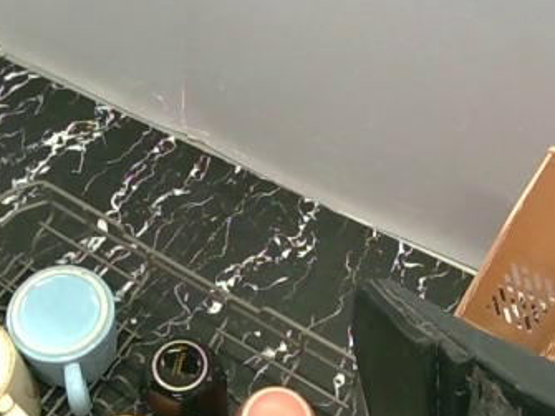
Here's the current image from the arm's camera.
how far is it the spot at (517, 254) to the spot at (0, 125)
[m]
0.678

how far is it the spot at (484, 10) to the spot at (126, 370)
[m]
0.485

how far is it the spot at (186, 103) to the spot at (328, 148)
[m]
0.210

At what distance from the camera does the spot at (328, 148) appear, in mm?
785

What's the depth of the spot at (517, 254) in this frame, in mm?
598

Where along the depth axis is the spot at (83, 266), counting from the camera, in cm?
74.4

